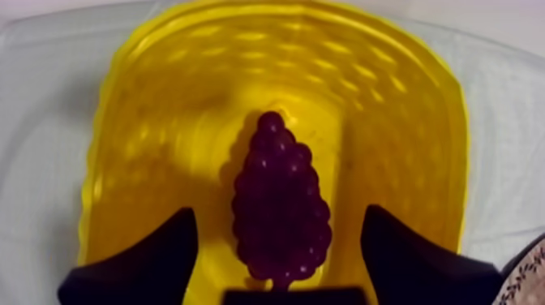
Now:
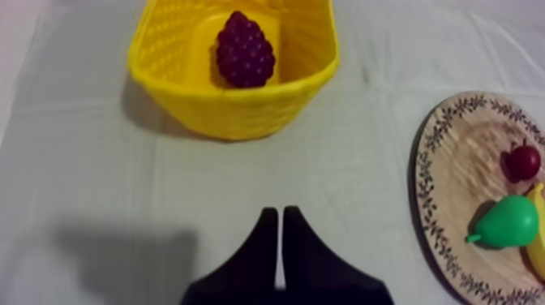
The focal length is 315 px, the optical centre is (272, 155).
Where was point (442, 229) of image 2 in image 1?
out of view
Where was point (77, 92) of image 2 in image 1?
[29, 215]
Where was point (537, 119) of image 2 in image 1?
out of view
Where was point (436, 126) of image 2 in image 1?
[505, 295]
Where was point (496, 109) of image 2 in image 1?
out of view
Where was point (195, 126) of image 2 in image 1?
out of view
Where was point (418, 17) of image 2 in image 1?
[529, 95]
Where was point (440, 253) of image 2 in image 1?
out of view
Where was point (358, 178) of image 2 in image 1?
out of view
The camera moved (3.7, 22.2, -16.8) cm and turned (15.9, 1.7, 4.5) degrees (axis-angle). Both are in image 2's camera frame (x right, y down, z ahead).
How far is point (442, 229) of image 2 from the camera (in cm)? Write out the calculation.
Match in image 1: out of view, so can't triangulate
Depth: about 31.2 cm
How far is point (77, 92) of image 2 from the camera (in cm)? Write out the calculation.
Match in image 1: (29, 215)
Lens distortion: too large to triangulate
Depth: about 36.3 cm
